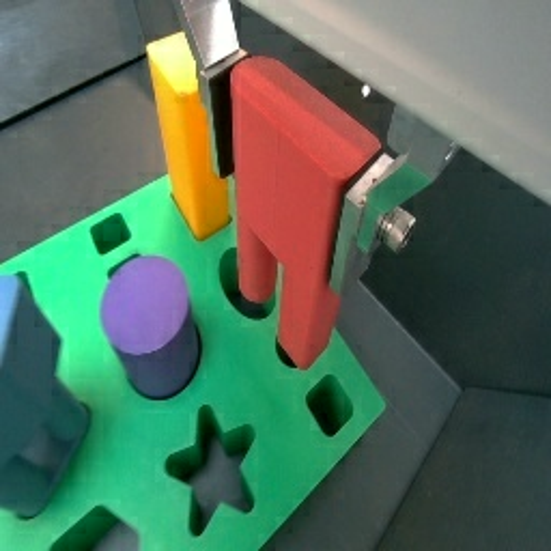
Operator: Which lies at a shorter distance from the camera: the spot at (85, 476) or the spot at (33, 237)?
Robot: the spot at (85, 476)
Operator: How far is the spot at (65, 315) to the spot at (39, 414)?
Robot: 10.4 centimetres
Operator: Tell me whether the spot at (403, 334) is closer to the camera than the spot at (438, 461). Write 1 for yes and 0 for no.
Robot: 0
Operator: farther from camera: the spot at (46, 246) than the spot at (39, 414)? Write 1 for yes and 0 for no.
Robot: 1
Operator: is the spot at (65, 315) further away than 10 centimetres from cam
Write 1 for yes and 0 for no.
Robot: 1
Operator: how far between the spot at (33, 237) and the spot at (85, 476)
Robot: 21.4 centimetres
